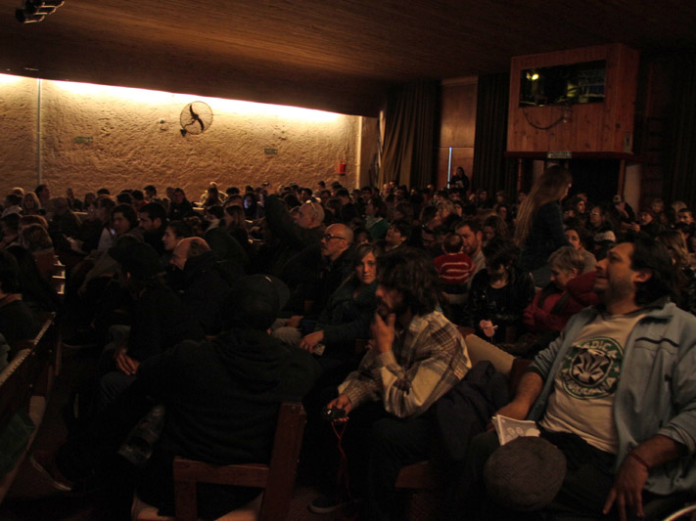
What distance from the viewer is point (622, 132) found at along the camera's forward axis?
10315 millimetres

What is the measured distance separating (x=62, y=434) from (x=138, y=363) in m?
1.08

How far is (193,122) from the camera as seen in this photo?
14525mm

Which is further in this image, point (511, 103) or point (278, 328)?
point (511, 103)

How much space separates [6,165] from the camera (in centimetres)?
1295

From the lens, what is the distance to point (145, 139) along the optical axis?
1437 cm

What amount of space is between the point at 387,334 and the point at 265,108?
46.9 ft

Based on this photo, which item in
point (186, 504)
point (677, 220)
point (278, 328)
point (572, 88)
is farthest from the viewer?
point (572, 88)

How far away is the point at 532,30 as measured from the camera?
370 inches

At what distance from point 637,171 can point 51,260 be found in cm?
1047

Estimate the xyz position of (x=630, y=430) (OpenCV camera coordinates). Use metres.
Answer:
(0.95, 0.57, 2.05)

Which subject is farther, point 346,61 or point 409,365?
point 346,61

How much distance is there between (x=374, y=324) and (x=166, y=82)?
40.8 ft

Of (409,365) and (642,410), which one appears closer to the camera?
(642,410)

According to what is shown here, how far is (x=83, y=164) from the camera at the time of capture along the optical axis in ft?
45.2

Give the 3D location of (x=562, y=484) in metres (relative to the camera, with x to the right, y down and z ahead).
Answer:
(0.69, 0.73, 1.98)

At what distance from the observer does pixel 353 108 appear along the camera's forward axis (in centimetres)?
1638

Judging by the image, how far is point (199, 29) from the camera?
1014cm

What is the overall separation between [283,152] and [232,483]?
49.2 feet

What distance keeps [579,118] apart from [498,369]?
9188 millimetres

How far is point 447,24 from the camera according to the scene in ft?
30.3

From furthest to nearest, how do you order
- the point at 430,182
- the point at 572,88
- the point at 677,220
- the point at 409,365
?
the point at 430,182
the point at 572,88
the point at 677,220
the point at 409,365

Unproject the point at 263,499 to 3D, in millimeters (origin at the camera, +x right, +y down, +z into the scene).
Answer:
(-280, 795, 2034)
